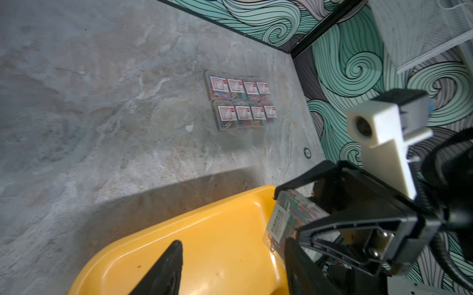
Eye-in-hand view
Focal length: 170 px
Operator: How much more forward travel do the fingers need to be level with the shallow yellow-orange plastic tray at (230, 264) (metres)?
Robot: 0.127 m ahead.
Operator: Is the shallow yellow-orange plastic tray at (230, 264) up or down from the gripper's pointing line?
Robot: Move down.
